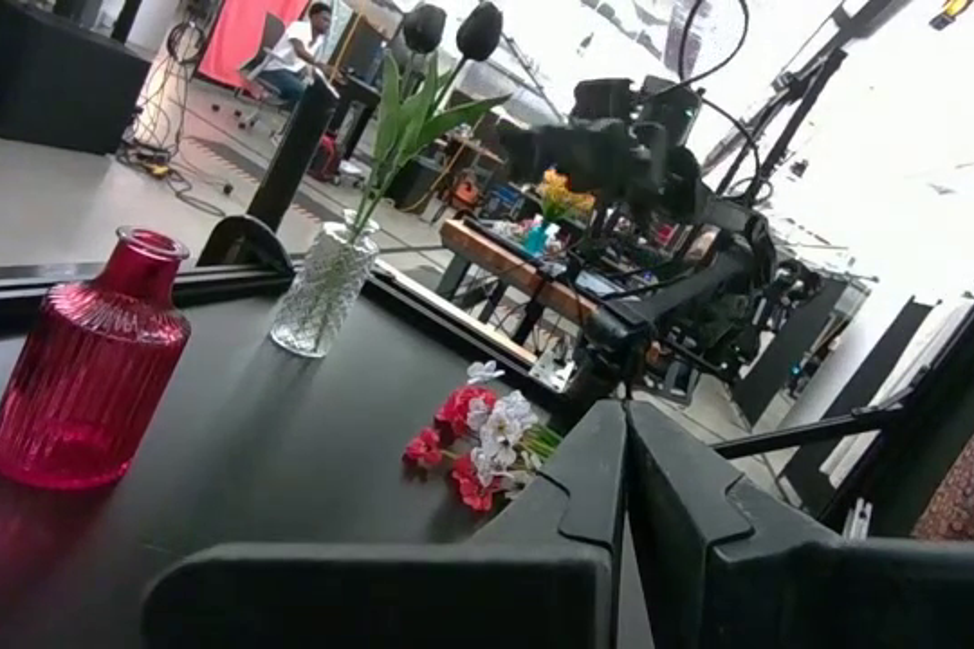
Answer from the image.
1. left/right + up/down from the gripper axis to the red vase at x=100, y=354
Left 9 in, down 2 in.
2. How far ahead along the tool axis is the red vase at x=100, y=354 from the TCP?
6 in.
